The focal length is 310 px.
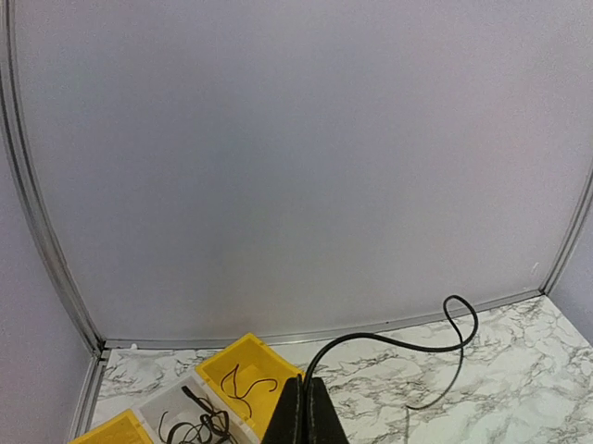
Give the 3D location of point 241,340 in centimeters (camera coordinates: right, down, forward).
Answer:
(-10.2, 18.9, 49.5)

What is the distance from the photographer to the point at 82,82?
33.1cm

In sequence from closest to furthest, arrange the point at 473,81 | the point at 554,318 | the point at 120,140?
1. the point at 120,140
2. the point at 473,81
3. the point at 554,318

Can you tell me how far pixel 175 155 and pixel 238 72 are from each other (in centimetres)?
14.6

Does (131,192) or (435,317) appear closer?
(131,192)

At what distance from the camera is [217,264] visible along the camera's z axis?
0.51m

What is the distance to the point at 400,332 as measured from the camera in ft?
2.02

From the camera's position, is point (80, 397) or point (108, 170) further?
point (80, 397)

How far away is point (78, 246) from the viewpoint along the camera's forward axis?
45.1 cm

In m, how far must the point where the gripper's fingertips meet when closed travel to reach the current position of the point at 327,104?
0.39

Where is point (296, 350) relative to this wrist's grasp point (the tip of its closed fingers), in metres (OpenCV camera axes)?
(-0.011, 0.183, 0.483)

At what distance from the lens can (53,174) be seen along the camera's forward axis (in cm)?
38.4

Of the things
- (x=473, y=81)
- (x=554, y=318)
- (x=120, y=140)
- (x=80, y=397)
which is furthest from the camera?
(x=554, y=318)

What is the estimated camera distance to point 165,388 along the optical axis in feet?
1.31

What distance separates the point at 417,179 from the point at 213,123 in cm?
32.9

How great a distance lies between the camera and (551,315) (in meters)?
0.62

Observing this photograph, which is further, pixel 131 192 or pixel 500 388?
pixel 500 388

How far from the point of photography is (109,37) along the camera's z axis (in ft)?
1.02

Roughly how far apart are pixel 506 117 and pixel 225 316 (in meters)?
0.64

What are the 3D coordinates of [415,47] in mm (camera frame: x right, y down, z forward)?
(164, -261, 380)

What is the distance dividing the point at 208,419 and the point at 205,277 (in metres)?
0.24

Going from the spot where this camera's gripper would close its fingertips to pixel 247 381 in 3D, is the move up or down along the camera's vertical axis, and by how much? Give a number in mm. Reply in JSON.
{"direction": "down", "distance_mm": 218}

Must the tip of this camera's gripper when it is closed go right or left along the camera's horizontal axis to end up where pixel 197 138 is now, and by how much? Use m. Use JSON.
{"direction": "left", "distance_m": 0.145}

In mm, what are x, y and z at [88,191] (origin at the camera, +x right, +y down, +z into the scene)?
(-335, -57, 411)

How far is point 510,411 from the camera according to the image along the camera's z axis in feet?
1.38

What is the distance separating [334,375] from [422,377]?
16.9 centimetres

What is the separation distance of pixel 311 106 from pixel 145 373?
54.4 cm
